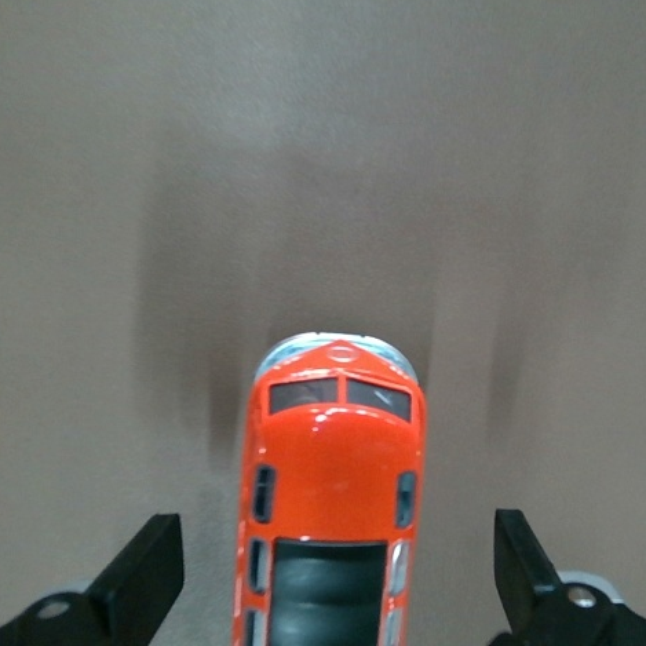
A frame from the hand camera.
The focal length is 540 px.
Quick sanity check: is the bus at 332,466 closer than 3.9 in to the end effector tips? Yes.
